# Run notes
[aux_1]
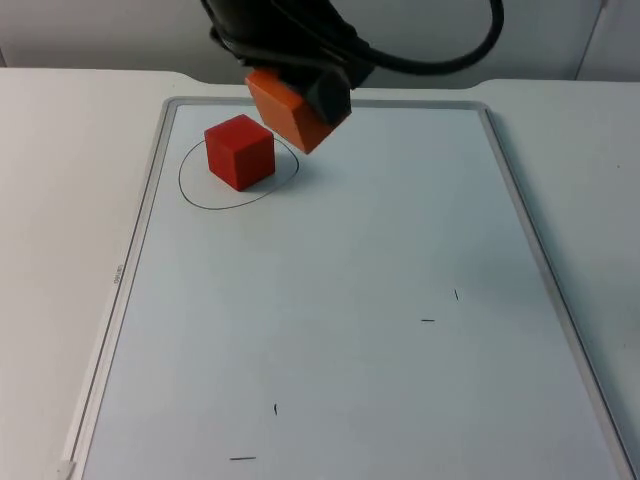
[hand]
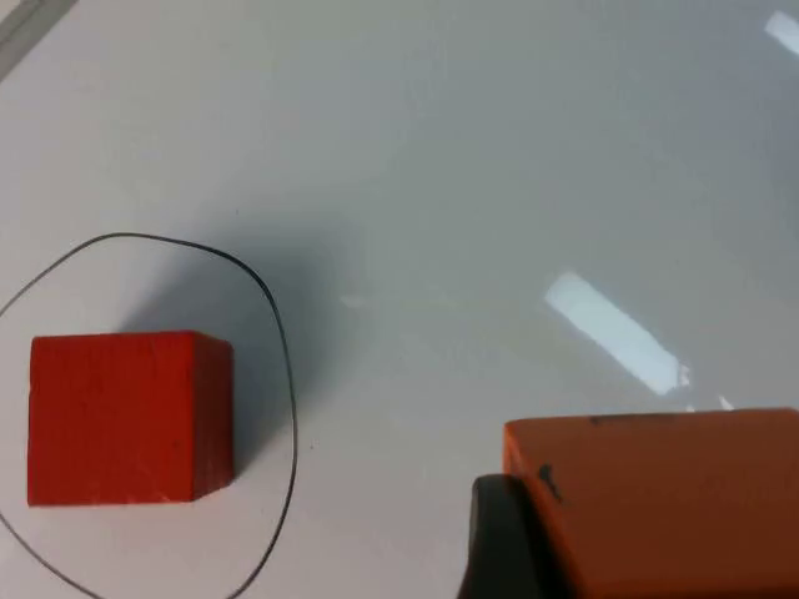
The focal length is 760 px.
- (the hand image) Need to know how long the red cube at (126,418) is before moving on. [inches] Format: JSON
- {"estimate_in": 2.7}
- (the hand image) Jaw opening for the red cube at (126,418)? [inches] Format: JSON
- {"estimate_in": 1.9}
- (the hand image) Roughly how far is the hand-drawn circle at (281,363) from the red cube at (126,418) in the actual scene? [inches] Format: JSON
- {"estimate_in": 2.9}
